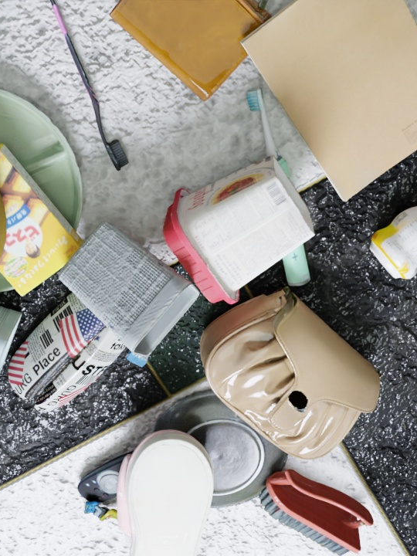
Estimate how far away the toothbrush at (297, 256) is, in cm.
76.3
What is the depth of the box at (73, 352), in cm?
82.9
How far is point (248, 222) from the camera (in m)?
0.666
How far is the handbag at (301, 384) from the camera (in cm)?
80.6
